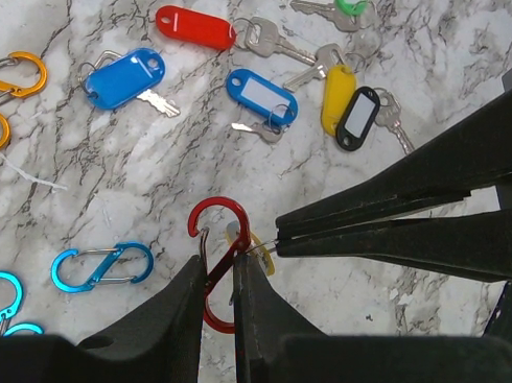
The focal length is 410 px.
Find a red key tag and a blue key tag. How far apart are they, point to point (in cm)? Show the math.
Red key tag: at (193, 26), depth ≈ 24.1 cm
Blue key tag: at (261, 97), depth ≈ 25.2 cm
Difference in the image plane ≈ 5.6 cm
Depth difference = 25.2 - 24.1 = 1.1 cm
Straight-line distance = sqrt(difference in the image plane^2 + depth difference^2) = sqrt(5.6^2 + 1.1^2) = 5.7 cm
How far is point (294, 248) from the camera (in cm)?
13.6
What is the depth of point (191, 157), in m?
0.239
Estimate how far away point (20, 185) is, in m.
0.208
